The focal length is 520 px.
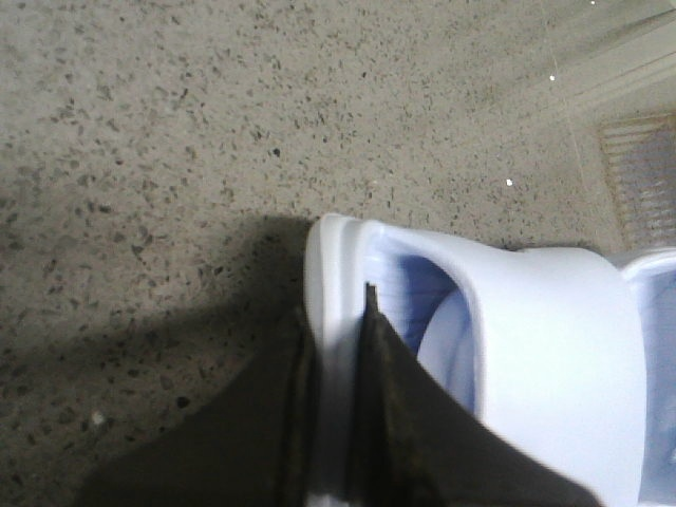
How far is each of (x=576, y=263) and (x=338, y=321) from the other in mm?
128

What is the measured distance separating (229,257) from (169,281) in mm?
20

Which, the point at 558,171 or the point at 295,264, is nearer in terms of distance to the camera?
the point at 295,264

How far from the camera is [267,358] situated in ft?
0.313

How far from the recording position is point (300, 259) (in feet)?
0.550

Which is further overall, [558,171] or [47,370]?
[558,171]

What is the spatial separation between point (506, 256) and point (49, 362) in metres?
0.143

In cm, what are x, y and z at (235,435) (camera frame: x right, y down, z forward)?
(-1.4, 2.7, 6.8)

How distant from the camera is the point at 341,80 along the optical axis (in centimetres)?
20.5

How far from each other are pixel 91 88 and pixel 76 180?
26 millimetres

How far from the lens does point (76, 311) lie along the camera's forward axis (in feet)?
0.392

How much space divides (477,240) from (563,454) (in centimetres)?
10.3

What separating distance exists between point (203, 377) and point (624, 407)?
144 mm

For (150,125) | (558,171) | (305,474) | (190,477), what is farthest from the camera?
(558,171)

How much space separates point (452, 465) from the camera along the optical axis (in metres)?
0.064

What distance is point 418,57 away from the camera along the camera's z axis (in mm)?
249

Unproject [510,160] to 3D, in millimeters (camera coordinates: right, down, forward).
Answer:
(95, -39, 288)

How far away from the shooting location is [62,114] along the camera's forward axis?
0.420ft

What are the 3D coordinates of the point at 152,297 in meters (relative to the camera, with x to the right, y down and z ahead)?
(-0.047, 0.017, 0.132)

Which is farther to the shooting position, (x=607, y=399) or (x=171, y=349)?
(x=607, y=399)

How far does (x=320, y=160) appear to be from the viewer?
18.5cm

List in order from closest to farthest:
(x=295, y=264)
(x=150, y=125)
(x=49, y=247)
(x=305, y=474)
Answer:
(x=305, y=474)
(x=49, y=247)
(x=150, y=125)
(x=295, y=264)

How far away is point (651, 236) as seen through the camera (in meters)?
0.424
